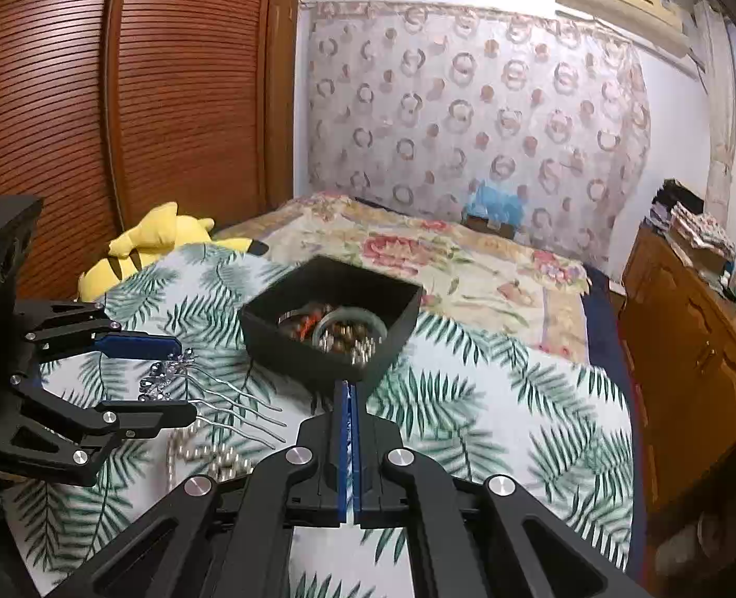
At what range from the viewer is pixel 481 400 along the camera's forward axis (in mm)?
271

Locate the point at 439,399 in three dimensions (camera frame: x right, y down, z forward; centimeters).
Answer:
(6.4, 8.8, 27.1)

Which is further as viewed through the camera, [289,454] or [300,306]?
[300,306]

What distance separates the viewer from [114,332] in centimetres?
15.7

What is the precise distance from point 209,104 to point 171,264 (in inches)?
34.99

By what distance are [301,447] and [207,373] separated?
0.238 m

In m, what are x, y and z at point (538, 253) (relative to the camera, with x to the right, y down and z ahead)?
(0.752, -0.207, 1.267)

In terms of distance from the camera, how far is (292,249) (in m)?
1.104

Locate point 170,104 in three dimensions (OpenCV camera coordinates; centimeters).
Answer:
(-65.1, -67.3, 78.8)

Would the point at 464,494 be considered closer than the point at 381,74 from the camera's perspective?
Yes

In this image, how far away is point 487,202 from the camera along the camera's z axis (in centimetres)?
185.0

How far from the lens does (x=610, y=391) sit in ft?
0.902

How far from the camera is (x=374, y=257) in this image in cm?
112.9

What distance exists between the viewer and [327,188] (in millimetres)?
2341

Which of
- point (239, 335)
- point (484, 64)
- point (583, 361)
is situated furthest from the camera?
point (484, 64)

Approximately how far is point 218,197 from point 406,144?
1.294m

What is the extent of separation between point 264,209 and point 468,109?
136.1cm

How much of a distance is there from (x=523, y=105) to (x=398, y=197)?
42.04 inches

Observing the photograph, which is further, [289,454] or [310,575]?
[310,575]

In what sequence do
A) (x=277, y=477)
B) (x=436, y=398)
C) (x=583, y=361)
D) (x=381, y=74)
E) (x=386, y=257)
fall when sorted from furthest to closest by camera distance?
1. (x=381, y=74)
2. (x=386, y=257)
3. (x=583, y=361)
4. (x=436, y=398)
5. (x=277, y=477)

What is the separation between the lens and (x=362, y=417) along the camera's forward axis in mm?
97

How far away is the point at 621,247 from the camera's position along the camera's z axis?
157.4cm

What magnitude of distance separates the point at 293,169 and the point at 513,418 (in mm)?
2495
